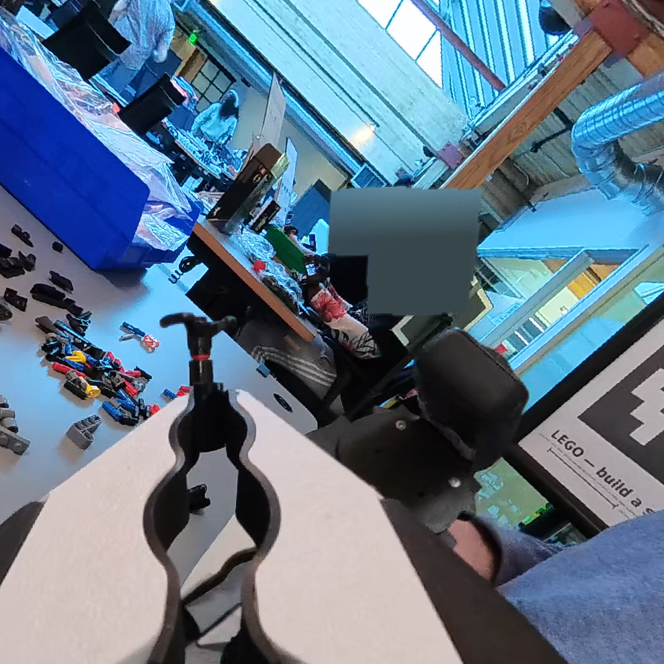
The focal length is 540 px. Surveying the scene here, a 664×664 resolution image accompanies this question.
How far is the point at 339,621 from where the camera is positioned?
0.223 feet

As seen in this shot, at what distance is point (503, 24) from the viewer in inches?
224.09

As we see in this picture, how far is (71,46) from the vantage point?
7.352 feet

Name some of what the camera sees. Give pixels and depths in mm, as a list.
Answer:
- blue bin (23, 135): 530 mm

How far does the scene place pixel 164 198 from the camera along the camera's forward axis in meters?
0.667

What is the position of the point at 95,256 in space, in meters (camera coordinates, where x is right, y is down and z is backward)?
(-0.249, -0.075, -0.548)

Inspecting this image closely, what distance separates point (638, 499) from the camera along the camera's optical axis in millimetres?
662

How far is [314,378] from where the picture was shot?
2253mm

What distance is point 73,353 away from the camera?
365 millimetres

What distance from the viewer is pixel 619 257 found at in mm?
5078
